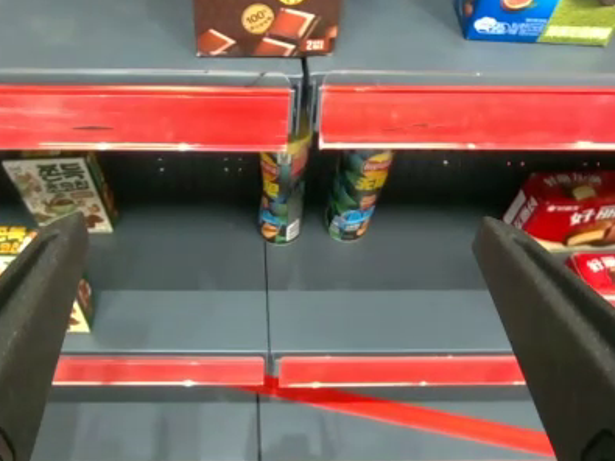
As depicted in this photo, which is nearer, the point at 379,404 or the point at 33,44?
the point at 33,44

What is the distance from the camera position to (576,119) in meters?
0.351

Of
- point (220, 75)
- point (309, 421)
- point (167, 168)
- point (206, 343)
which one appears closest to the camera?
point (220, 75)

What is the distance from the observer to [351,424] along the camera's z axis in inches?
36.55

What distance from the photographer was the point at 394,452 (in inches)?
35.73

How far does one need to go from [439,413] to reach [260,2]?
84.4 cm

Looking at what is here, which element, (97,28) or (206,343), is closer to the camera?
(97,28)

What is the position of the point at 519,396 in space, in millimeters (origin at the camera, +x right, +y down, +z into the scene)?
(393, 311, 989)

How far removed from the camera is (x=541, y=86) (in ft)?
1.115

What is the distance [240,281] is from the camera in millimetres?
665

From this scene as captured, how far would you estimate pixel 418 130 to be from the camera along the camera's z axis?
0.344m

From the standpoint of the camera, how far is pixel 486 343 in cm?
65.0

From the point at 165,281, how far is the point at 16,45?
1.265 ft

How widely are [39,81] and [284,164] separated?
1.062ft

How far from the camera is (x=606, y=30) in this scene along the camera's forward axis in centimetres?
35.8

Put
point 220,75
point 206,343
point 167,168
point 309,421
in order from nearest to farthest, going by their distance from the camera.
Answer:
point 220,75 → point 206,343 → point 167,168 → point 309,421

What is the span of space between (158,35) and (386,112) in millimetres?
162

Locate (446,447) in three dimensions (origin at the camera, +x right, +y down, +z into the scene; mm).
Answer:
(243, 385, 920)

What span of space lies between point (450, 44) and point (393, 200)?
1.411 feet

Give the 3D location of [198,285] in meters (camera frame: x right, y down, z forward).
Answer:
(-0.143, 0.072, 0.654)

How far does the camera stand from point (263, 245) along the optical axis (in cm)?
70.3

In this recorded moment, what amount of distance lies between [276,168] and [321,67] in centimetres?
28.1

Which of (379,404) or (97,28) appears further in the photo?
(379,404)
